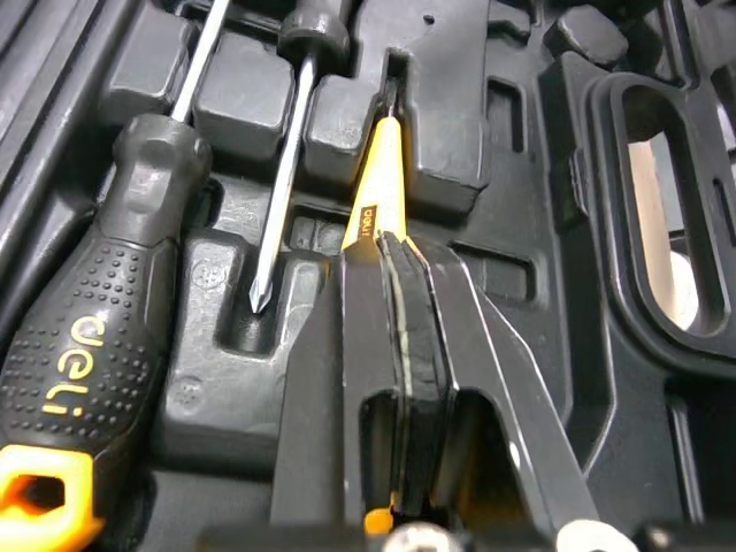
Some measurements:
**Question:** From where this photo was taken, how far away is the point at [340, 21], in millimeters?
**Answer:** 125 mm from the camera.

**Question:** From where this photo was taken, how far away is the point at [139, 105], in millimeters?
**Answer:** 103 mm from the camera.

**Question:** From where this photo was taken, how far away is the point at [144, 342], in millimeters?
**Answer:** 79 mm from the camera.

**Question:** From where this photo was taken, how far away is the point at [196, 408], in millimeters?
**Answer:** 82 mm from the camera.

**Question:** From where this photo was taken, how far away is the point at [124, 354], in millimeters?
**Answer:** 76 mm from the camera.

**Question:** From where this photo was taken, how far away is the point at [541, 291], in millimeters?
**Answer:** 127 mm from the camera.

